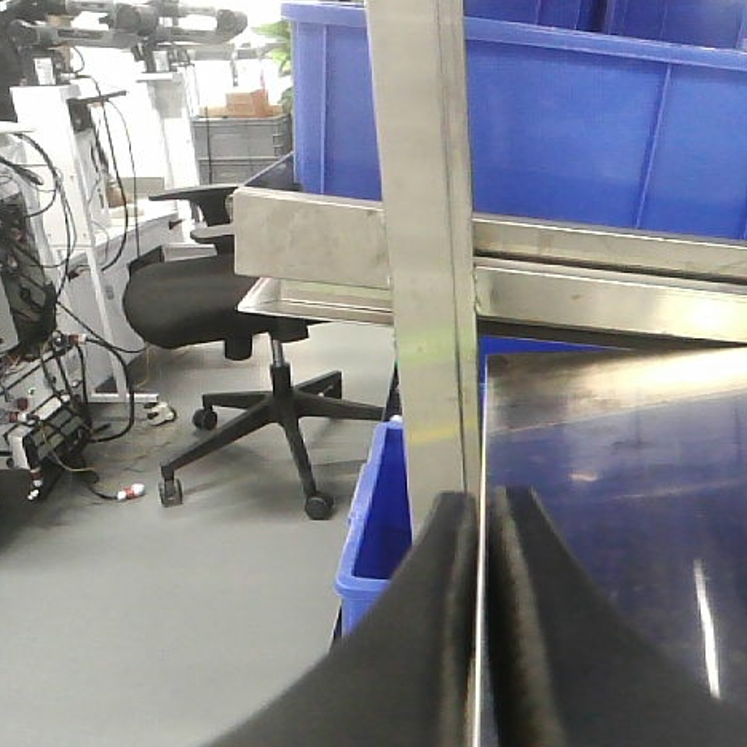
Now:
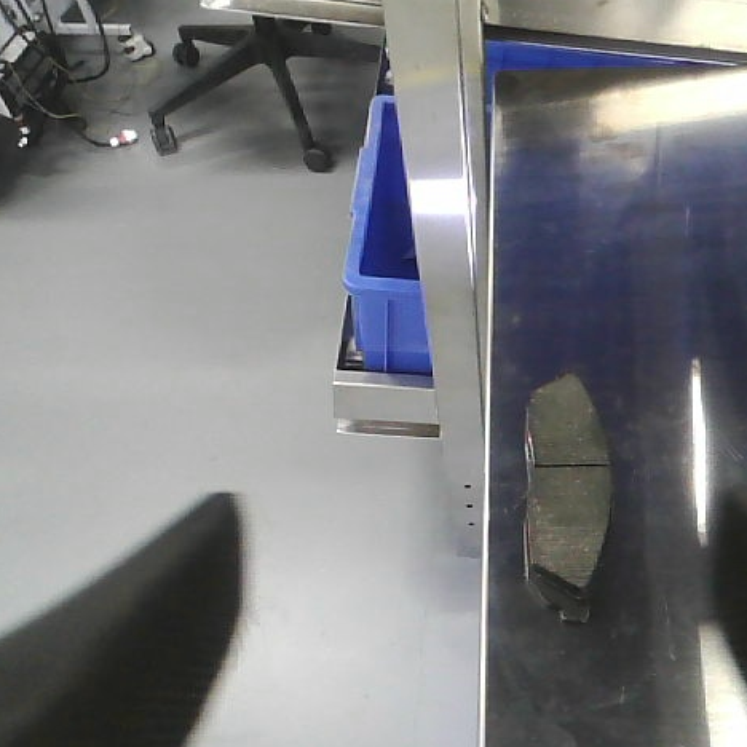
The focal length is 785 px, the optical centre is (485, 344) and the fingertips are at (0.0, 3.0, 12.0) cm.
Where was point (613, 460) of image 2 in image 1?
[614, 643]
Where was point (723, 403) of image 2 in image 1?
[724, 595]
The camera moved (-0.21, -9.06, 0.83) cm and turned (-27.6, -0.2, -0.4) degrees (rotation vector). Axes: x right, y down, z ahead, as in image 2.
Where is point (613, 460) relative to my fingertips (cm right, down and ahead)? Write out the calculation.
Same point in image 1: (614, 643)
Lens distortion: small
Corrected for the turn = (614, 643) rotated by (27.6, 0.2, 0.4) degrees = (608, 252)
Shift in y = 252 − 460 = -208 px
Pixels from centre = 252 − 344 = -92 px
Depth = (focal length × move down − pixels from centre × move ahead) ÷ shift = (785 × (-9.06) − (-92) × 0.83) ÷ (-208) = (-7112.1 − (-76.36)) ÷ (-208) = -7035.74 ÷ (-208) = 33.8 cm
Right of the camera = (x − centre x) × depth ÷ focal length = (613 − 485) × 33.8 ÷ 785 = 5.5 cm
Down from the camera = (y − centre y) × depth ÷ focal length = (460 − 344) × 33.8 ÷ 785 = 5.0 cm
From the fingertips = (right, down, depth) − fingertips = (5.5, 5.0, 33.8) − (0.0, 3.0, 12.0) = (5.5, 2.0, 21.8) cm
Between the fingers? no
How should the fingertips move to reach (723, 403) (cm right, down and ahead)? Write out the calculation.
Same point in image 1: (724, 595)
Lens distortion: small
Corrected for the turn = (724, 595) rotated by (27.6, 0.2, 0.4) degrees = (719, 209)
Shift in y = 209 − 403 = -194 px
Pixels from centre = 209 − 344 = -135 px
Depth = (focal length × move down − pixels from centre × move ahead) ÷ shift = (785 × (-9.06) − (-135) × 0.83) ÷ (-194) = (-7112.1 − (-112.05)) ÷ (-194) = -7000.05 ÷ (-194) = 36.1 cm
Right of the camera = (x − centre x) × depth ÷ focal length = (723 − 485) × 36.1 ÷ 785 = 10.9 cm
Down from the camera = (y − centre y) × depth ÷ focal length = (403 − 344) × 36.1 ÷ 785 = 2.7 cm
From the fingertips = (right, down, depth) − fingertips = (10.9, 2.7, 36.1) − (0.0, 3.0, 12.0) = (10.9, -0.3, 24.1) cm
Between the fingers? no
